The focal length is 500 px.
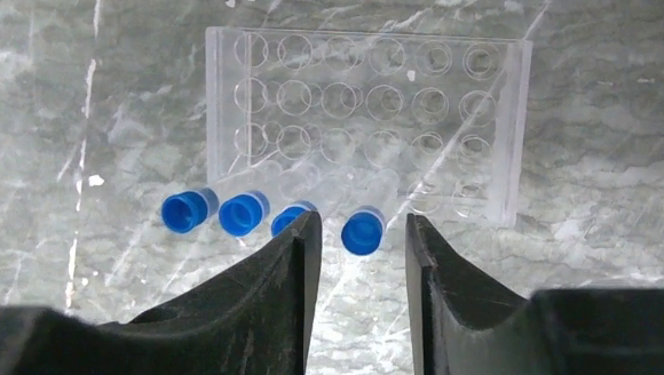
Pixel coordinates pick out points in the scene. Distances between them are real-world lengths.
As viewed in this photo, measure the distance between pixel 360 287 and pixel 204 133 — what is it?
0.112m

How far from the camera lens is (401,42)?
8.80 inches

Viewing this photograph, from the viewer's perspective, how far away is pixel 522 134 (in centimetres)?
22.1

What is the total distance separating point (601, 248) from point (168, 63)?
229 mm

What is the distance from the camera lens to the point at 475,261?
24.1 centimetres

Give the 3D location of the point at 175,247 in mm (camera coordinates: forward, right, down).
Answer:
(277, -83, 32)

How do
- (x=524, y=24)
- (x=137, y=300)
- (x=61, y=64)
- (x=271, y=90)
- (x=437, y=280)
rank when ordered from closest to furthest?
(x=437, y=280)
(x=524, y=24)
(x=271, y=90)
(x=61, y=64)
(x=137, y=300)

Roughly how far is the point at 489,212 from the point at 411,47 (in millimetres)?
86

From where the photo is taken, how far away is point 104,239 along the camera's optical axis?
28.6 centimetres

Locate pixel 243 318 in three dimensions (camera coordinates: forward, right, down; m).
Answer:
(0.077, -0.013, 0.019)

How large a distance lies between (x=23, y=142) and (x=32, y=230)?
0.050m

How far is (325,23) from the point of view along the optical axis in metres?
0.230

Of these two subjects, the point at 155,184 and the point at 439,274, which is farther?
the point at 155,184

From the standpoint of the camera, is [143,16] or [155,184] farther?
[155,184]

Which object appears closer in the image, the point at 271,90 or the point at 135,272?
the point at 271,90

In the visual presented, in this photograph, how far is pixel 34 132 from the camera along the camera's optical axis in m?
0.280

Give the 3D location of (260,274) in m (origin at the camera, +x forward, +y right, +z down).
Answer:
(0.098, -0.013, 0.017)

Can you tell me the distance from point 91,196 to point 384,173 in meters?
0.161

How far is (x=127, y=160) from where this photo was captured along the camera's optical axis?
272mm

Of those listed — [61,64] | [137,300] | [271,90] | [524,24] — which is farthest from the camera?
[137,300]

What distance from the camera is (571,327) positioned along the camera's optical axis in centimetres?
3.3

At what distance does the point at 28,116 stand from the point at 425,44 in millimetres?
214

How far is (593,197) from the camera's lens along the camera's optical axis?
220 mm
